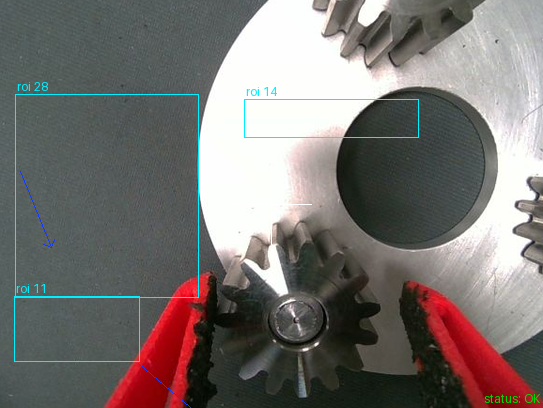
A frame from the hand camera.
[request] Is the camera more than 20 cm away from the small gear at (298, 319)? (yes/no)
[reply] No.
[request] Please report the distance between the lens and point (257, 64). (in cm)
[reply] About 10.9 cm.
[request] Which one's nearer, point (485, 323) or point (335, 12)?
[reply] Point (335, 12).
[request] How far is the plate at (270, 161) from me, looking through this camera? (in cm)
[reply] About 11.3 cm.
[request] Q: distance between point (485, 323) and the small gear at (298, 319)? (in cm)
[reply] About 7.3 cm.
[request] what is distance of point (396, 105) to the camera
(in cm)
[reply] About 12.6 cm.
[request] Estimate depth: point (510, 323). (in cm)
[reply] About 11.9 cm.
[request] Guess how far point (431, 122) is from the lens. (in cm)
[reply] About 12.7 cm.
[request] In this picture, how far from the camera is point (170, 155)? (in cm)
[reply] About 13.0 cm.
